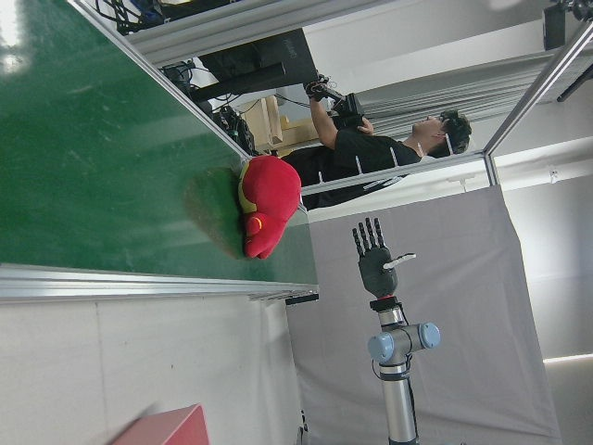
Along its longest axis, the toy at 269,181 measures 191mm.
